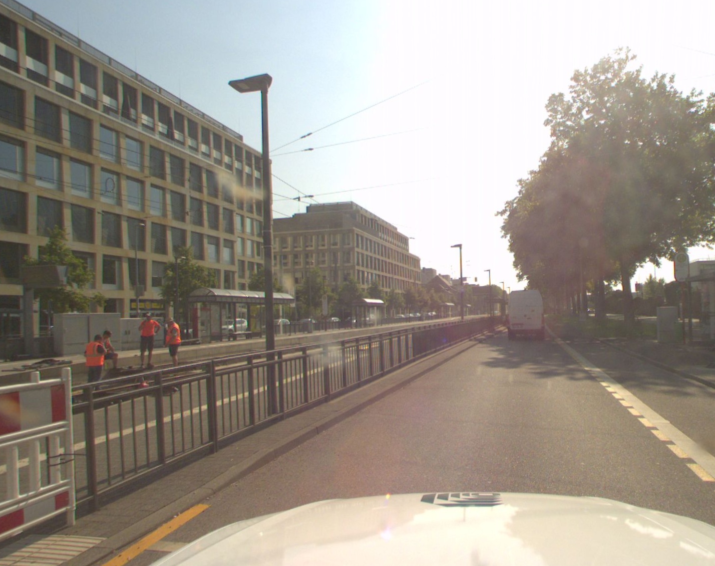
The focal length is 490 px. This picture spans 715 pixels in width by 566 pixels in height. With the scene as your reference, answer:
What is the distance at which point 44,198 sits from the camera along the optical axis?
42.6m

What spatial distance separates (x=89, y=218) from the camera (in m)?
46.4

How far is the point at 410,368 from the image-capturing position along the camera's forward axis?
12091mm

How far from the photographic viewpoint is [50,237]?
1395 inches

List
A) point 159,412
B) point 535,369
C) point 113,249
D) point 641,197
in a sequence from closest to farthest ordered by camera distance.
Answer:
point 159,412 < point 535,369 < point 641,197 < point 113,249

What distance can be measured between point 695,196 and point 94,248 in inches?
1798

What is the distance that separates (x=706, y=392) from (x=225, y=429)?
26.3ft

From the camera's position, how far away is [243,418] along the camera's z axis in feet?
20.1

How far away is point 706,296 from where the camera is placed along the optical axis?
1575 centimetres

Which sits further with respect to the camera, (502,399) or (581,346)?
(581,346)

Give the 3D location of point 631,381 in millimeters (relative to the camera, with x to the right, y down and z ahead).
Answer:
(5871, 2067, 9349)

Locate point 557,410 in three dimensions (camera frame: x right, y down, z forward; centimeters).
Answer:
(308, 192, 690)

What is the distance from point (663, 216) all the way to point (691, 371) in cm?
2466

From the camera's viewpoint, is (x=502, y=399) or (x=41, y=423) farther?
(x=502, y=399)

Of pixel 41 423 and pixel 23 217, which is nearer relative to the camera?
pixel 41 423

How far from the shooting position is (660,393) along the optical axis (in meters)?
7.91

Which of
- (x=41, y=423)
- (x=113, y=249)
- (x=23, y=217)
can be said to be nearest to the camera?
(x=41, y=423)

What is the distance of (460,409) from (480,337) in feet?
64.4

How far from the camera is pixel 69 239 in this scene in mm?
44344

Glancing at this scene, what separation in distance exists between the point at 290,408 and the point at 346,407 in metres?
0.91

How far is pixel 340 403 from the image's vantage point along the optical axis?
25.4 feet

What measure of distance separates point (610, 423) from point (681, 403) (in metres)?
2.31

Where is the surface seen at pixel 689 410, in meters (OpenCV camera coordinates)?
(5.05, 1.90, 6.45)
